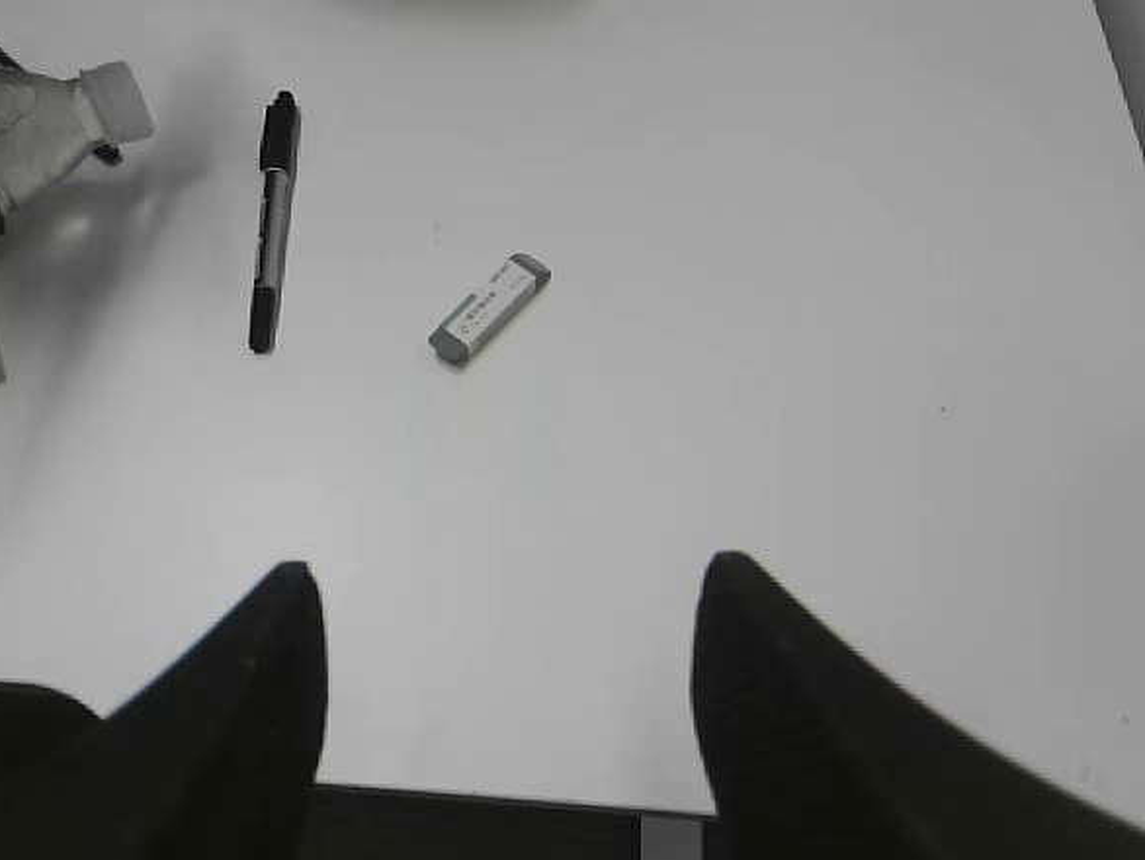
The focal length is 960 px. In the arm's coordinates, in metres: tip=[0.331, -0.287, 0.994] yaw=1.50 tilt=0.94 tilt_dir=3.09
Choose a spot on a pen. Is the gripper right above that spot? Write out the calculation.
Pen: pixel (278, 147)
Going straight down, the gripper lands at: (520, 836)
Offset right in the picture ≈ -0.103 m
Offset up in the picture ≈ 0.285 m
Picture right, in the arm's axes = (cos(yaw), sin(yaw)) = (cos(1.50), sin(1.50)) = (0.071, 0.997)
Picture up, in the arm's axes = (-sin(yaw), cos(yaw)) = (-0.997, 0.071)
Move = offset right · picture right + offset up · picture up = -0.103 · (0.071, 0.997) + 0.285 · (-0.997, 0.071) = (-0.291, -0.082) m
Goal = tip + move = (0.331, -0.287) + (-0.291, -0.082) = (0.040, -0.369) m
Distance to move = √((-0.291)² + (-0.082)²) = 0.302 m
Lined up (within 0.02 m)? 0.302 ≥ 0.02, so no
